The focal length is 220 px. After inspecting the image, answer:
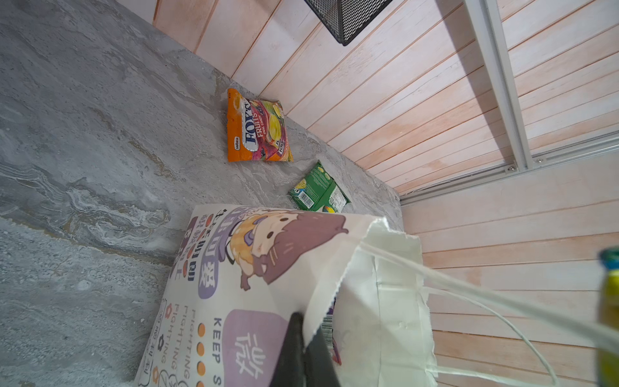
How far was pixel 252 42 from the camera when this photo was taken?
15.10 inches

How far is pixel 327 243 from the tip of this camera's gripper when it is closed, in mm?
36

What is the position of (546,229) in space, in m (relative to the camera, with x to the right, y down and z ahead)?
(0.685, 0.078, 0.608)

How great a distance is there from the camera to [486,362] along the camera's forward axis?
2.062ft

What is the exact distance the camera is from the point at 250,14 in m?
0.346

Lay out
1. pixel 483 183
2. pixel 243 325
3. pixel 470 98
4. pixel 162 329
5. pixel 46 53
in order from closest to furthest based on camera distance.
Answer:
pixel 243 325, pixel 162 329, pixel 46 53, pixel 470 98, pixel 483 183

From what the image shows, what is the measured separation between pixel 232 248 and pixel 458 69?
0.526 m

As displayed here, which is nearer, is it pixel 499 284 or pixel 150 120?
pixel 150 120

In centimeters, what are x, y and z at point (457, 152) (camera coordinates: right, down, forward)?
(47.0, -13.5, 65.7)

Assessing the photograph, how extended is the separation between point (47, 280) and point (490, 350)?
966 millimetres

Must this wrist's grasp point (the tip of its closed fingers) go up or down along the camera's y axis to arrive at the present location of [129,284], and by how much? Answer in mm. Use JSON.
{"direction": "down", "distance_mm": 44}

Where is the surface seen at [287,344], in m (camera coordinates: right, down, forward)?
(-0.005, 0.046, 0.073)

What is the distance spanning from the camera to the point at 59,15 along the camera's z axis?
0.278 m

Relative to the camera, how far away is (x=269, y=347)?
0.104m

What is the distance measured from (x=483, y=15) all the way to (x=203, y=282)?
1.536 ft

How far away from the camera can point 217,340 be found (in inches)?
5.46

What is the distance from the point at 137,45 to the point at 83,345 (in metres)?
0.381

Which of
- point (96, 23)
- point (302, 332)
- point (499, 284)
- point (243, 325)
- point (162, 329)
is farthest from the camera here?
point (499, 284)

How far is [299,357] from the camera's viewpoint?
0.069 meters

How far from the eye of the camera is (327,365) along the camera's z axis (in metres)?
0.065

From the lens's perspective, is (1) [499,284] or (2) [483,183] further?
(2) [483,183]

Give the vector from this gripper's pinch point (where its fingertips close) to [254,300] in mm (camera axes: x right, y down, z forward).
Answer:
(-26, 2, 27)

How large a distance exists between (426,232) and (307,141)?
1.957 ft

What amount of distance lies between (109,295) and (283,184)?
1.029 ft

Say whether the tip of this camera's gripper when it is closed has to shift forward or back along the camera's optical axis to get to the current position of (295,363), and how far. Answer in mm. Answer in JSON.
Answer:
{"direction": "back", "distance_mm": 28}

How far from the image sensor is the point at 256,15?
34.8 centimetres

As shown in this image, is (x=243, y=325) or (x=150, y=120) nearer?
(x=243, y=325)
